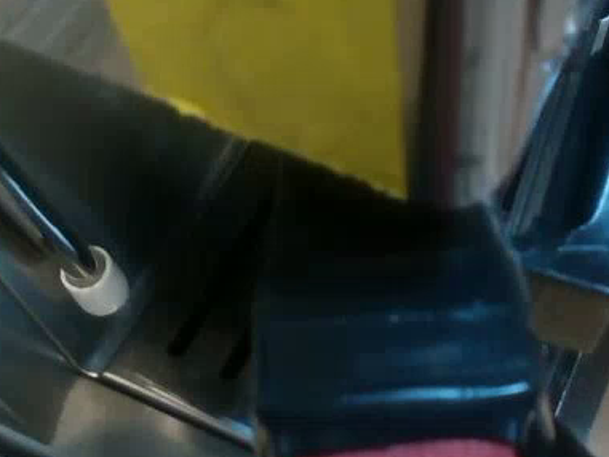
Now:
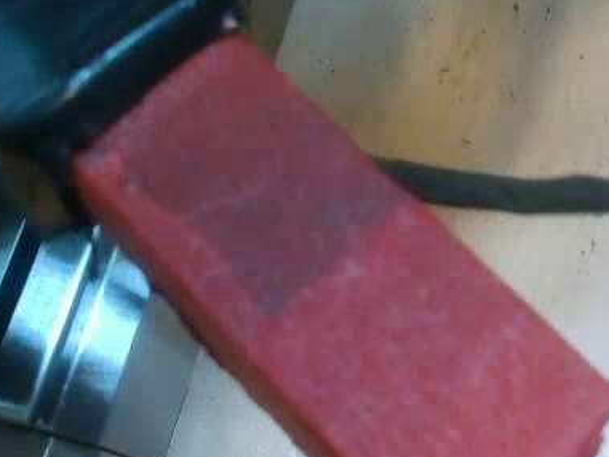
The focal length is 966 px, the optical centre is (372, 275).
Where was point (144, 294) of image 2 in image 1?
hidden
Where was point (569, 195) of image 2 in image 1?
out of view
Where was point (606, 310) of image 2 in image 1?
out of view
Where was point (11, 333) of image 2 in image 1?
out of view
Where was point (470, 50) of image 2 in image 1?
out of view
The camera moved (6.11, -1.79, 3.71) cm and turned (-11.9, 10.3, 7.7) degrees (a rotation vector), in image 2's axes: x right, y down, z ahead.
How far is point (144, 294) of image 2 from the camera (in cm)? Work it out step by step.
Match in image 1: hidden, so can't triangulate
Depth by eye ≈ 21.8 cm
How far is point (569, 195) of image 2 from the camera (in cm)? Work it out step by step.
Match in image 1: out of view, so can't triangulate
Depth by eye ≈ 29.4 cm
